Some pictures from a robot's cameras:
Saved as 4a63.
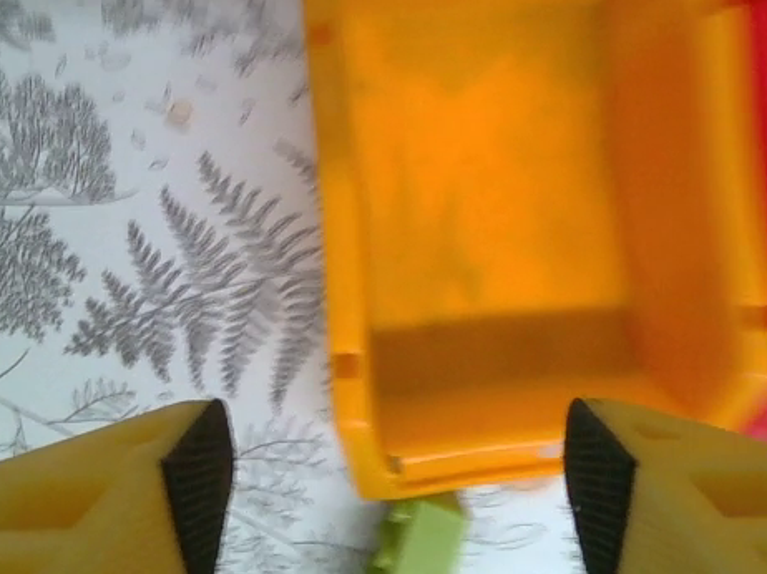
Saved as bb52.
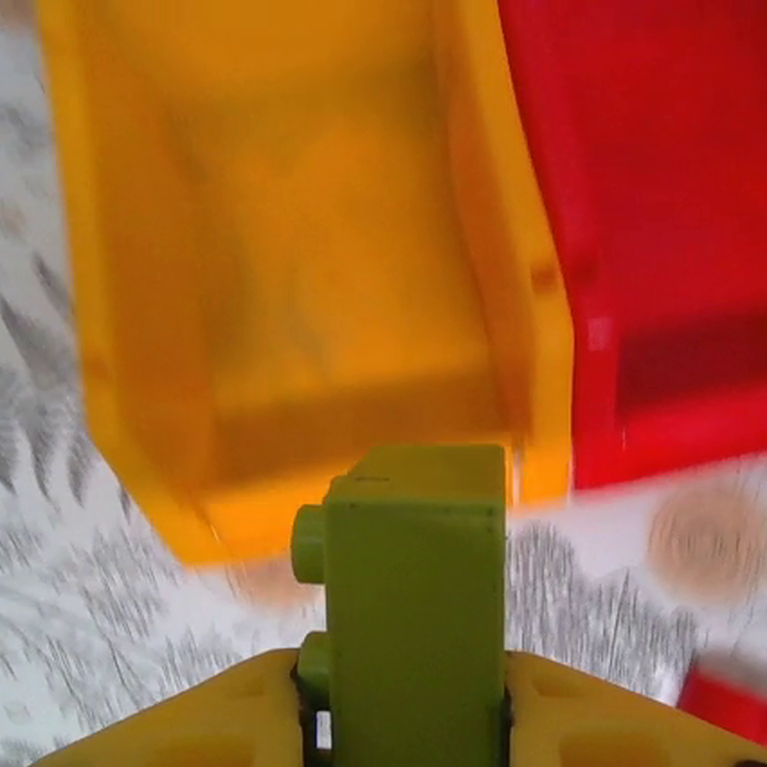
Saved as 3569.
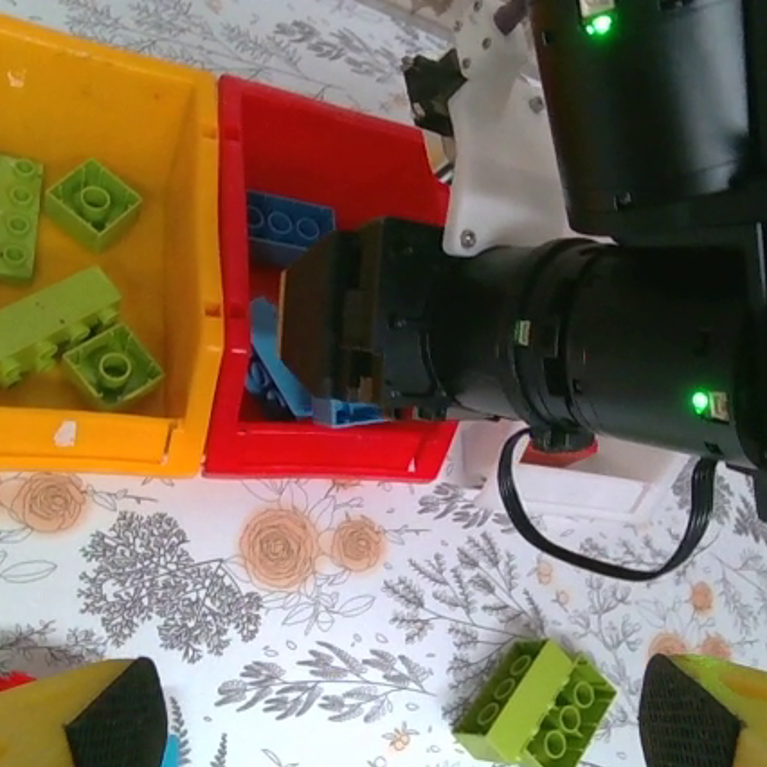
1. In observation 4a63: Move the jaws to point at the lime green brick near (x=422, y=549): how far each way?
1.1 cm right, 13.5 cm down.
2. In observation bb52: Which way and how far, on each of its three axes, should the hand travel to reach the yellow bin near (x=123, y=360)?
7.0 cm left, 1.1 cm up, 9.8 cm forward.
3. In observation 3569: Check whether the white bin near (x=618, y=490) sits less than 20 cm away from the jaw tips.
Nope.
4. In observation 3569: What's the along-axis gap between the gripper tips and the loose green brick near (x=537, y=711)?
Roughly 18.1 cm.
